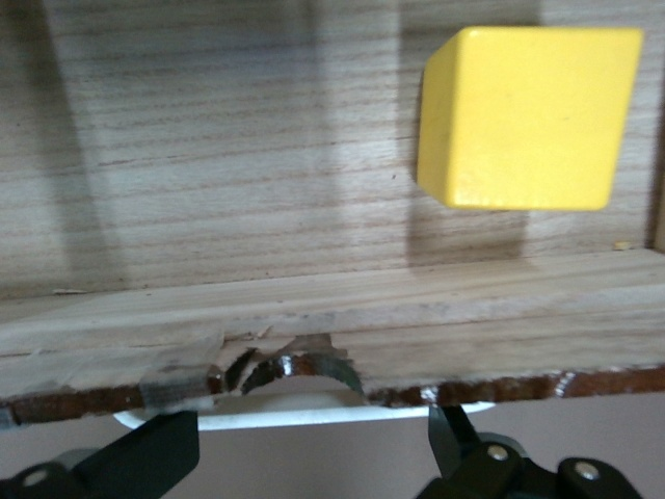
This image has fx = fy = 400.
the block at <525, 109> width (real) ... 2.5 inches
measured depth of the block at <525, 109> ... 4.4 inches
